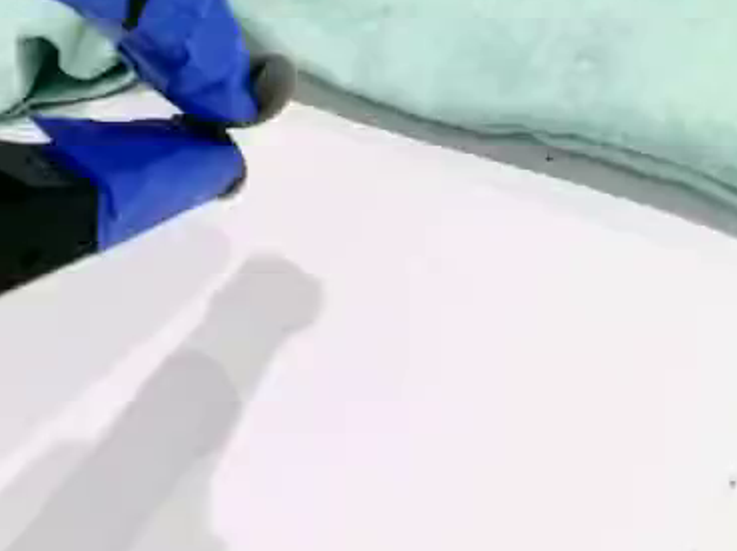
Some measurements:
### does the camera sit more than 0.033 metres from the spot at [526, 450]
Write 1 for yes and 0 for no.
1

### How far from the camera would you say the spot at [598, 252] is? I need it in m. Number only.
0.082

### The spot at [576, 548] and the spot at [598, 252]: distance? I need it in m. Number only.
0.029

